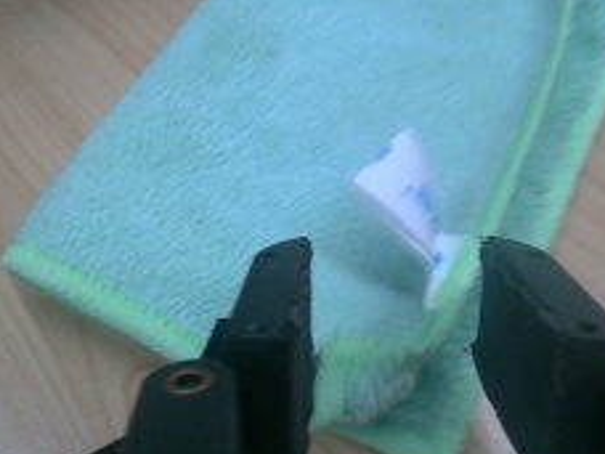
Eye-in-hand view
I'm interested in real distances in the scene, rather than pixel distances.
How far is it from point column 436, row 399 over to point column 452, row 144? 3.1 in
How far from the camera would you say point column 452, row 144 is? 6.4 in
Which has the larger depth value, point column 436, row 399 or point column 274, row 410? point column 436, row 399
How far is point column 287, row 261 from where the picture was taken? 3.6 in
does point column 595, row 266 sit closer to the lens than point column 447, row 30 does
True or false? true
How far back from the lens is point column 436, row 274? 5.1 in
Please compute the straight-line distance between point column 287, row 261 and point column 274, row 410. 1.0 in
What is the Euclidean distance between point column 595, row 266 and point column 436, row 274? 1.7 in
